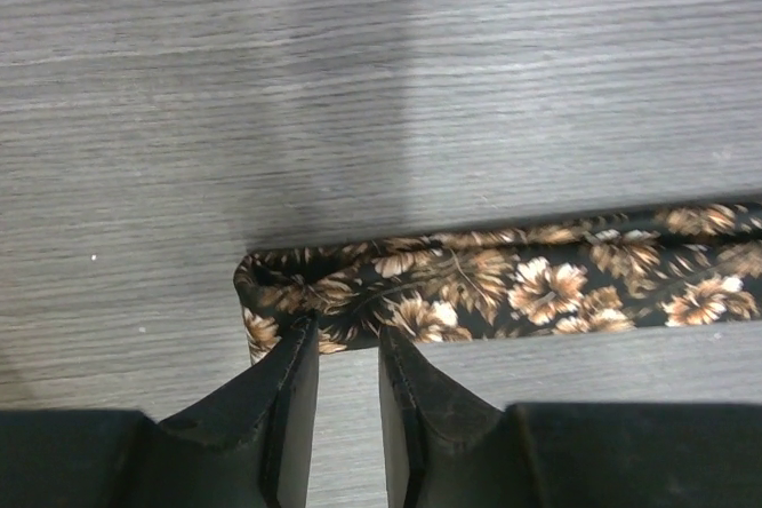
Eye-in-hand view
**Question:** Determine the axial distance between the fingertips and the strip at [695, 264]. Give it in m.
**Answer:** 0.017 m

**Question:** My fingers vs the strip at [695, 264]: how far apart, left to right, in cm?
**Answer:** 10.9 cm right

